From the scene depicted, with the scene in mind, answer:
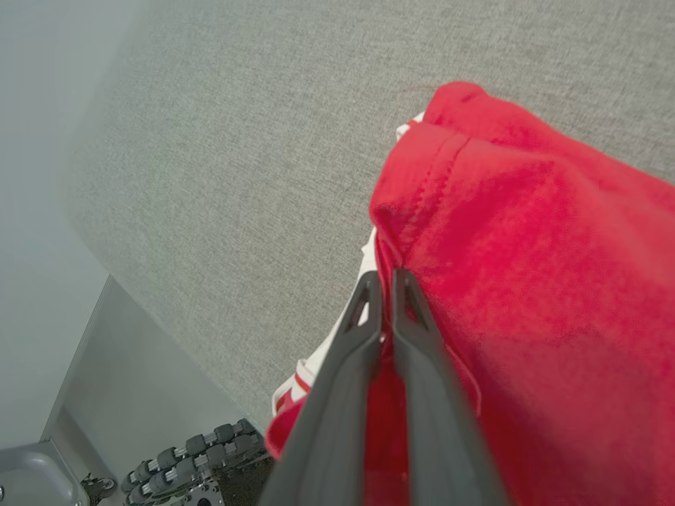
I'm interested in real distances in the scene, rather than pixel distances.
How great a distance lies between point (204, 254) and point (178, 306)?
1.58 inches

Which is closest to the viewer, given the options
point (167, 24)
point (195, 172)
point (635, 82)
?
point (635, 82)

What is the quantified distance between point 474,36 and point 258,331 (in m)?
0.18

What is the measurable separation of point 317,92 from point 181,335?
0.17 m

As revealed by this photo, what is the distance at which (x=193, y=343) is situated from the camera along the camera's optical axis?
22.3cm

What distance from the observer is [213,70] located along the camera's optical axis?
25.0 cm

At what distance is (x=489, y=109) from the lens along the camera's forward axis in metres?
0.12

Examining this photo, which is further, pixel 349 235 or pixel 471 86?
pixel 349 235

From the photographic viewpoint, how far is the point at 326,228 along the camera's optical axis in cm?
17.4

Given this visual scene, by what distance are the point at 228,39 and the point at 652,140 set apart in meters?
0.26

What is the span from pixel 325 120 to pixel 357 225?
64mm

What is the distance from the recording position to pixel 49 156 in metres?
0.46

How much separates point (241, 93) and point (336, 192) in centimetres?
10.9

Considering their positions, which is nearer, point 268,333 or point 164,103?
point 268,333

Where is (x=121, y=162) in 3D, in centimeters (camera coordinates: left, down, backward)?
(17.1, -7.2, -29.1)

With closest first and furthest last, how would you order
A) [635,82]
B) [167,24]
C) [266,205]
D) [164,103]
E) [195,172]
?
1. [635,82]
2. [266,205]
3. [195,172]
4. [164,103]
5. [167,24]

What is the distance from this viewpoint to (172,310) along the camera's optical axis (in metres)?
0.24

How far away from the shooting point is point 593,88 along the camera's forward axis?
0.399 ft

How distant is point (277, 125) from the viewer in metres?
0.20

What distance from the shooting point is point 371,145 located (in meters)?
0.17

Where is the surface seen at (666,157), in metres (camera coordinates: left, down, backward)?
(-0.112, -0.033, -0.106)

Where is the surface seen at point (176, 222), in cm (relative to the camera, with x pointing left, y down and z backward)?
(10.6, -2.0, -24.0)

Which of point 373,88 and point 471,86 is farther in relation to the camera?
point 373,88
